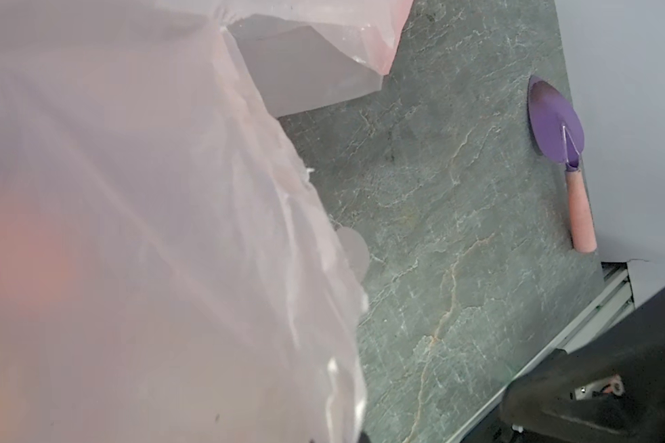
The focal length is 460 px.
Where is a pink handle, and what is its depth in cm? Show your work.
Position in the image: (580, 210)
Edge pixels: (572, 171), (586, 252)
Span in pixels = √((586 − 572)² + (252 − 171)²) = 82 px
Real span ≈ 9.8 cm
Distance = focal length × real span ÷ span in pixels = 460 × 9.8 ÷ 82 = 55.0 cm
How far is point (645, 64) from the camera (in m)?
0.574
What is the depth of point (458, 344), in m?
0.434
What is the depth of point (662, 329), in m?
0.151
